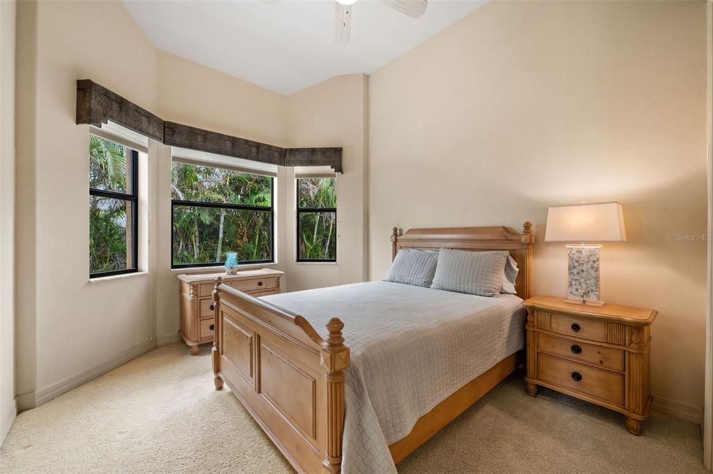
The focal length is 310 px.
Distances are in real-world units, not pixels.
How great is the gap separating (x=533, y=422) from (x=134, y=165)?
408 cm

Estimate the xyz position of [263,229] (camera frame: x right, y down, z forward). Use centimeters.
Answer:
(-128, -10, 430)

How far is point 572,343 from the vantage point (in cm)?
209

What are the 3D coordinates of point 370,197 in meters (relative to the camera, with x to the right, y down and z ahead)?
(0.18, -0.52, 4.14)

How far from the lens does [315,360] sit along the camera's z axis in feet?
4.33

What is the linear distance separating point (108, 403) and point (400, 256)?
8.77ft

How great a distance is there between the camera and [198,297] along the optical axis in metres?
3.19

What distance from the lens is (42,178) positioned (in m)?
2.21

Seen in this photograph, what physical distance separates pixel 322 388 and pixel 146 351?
9.19 ft

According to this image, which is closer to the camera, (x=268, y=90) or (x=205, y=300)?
(x=205, y=300)

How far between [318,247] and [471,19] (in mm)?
3122

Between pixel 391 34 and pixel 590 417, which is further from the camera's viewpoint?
pixel 391 34

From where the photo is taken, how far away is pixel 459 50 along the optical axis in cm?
318

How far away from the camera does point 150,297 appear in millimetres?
3266

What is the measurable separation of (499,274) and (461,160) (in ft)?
4.13

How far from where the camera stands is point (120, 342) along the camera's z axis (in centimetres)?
287

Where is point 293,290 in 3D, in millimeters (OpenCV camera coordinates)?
(-881, 744, 4363)

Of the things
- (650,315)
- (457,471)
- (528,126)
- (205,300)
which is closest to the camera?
(457,471)

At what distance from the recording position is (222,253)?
3943mm

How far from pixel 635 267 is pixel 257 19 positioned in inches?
151

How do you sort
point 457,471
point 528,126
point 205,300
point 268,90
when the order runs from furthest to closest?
point 268,90 → point 205,300 → point 528,126 → point 457,471

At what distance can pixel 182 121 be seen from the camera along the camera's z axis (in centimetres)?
357

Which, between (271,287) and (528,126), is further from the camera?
(271,287)
